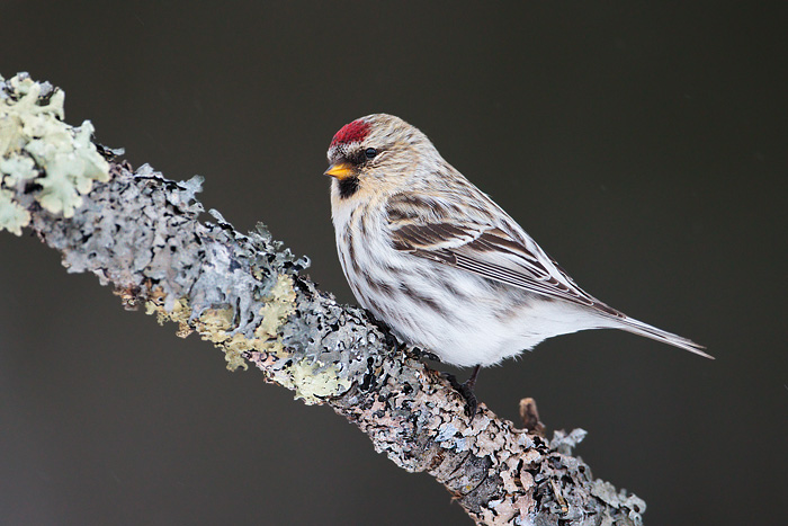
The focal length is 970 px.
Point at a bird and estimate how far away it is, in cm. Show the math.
Pixel: (449, 256)
Edge pixels: (328, 158), (709, 357)
Size in the image = √((709 - 328)² + (357 - 158)²) = 430 px
Actual size ≈ 12.3 cm
Depth = focal length · actual size / size in the image = 970 · 12.3 / 430 = 27.7 cm
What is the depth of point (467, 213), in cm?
29.0
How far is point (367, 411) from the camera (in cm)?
25.0
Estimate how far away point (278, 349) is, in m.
0.228
